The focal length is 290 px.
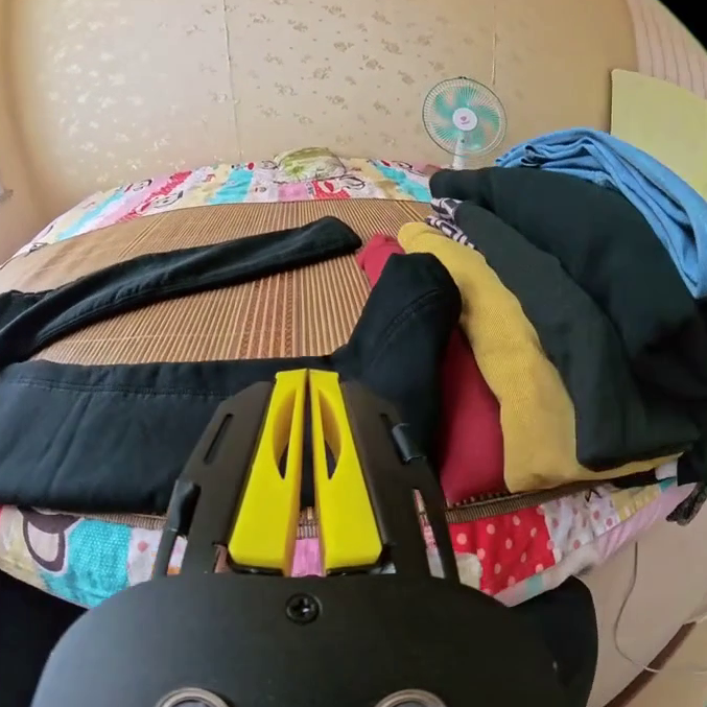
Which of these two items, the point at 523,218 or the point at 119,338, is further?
the point at 119,338

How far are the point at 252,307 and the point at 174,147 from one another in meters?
1.477

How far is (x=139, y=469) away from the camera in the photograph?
18.5cm

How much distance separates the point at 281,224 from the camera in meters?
0.648

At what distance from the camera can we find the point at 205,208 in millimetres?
734

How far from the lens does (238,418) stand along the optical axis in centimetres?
8.7

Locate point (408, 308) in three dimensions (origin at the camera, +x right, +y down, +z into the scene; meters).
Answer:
(0.042, -0.034, 0.219)

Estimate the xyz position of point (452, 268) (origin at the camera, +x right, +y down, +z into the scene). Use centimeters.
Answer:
(9.7, -8.2, 27.4)

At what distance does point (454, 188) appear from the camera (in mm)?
321

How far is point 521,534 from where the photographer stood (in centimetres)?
19.7

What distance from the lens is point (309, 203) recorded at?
2.566 ft

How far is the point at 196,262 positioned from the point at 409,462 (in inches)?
18.69

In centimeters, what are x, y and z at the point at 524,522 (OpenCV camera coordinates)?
(15.2, 13.6, 20.4)

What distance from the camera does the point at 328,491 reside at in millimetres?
70

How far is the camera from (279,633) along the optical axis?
3.4cm

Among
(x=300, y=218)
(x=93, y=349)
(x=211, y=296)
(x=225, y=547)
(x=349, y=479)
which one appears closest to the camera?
(x=225, y=547)

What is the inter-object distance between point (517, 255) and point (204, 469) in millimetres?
262

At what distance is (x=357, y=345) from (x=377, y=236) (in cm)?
23.9

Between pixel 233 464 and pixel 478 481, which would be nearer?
pixel 233 464

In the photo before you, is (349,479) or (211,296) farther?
(211,296)

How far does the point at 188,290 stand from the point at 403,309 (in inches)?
13.60

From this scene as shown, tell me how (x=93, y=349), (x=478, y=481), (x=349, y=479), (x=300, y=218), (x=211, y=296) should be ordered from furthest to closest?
(x=300, y=218)
(x=211, y=296)
(x=93, y=349)
(x=478, y=481)
(x=349, y=479)

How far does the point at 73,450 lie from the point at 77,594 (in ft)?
0.445
